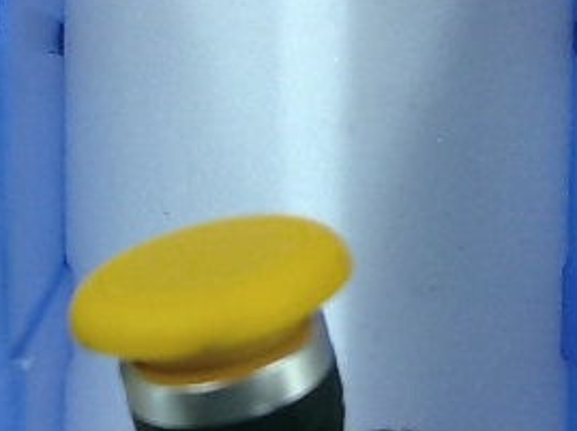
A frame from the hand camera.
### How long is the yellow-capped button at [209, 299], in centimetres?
4.2

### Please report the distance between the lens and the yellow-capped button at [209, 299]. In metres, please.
0.139

